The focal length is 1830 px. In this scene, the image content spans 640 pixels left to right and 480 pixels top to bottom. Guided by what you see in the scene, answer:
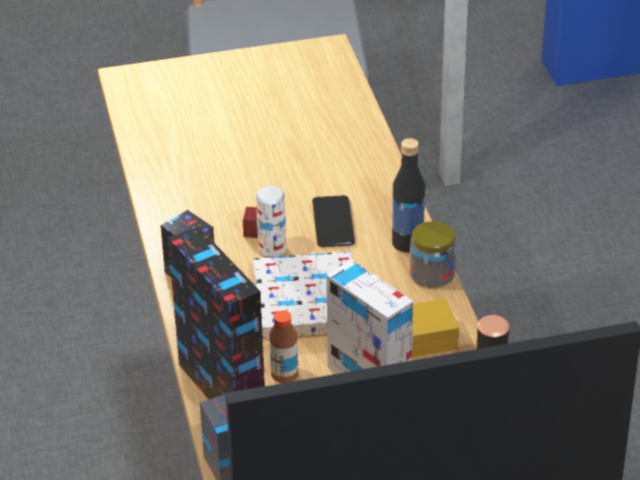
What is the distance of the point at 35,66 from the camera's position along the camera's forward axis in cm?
538.8

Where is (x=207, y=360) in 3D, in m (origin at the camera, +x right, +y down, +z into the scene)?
(-0.188, 0.201, 3.052)

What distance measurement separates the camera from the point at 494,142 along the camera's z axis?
16.614 ft

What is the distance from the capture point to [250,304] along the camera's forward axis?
9.525ft

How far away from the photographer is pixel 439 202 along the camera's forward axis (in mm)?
4859

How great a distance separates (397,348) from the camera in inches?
118.99

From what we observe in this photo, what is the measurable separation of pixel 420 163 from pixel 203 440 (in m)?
2.133

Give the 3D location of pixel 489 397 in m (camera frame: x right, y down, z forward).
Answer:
(0.229, 0.213, 2.469)

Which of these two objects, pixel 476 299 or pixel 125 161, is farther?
pixel 476 299

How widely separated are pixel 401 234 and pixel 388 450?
954 mm

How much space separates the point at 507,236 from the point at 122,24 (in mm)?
1504

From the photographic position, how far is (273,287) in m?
3.300

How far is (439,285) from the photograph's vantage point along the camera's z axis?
332.8 centimetres

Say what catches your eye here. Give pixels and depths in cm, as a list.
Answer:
- bottle (283, 348): 309.7 cm

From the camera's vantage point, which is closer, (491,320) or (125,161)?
(491,320)

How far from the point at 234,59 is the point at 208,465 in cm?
119.9

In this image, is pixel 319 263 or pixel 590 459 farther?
pixel 319 263

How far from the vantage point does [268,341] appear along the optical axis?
10.600ft
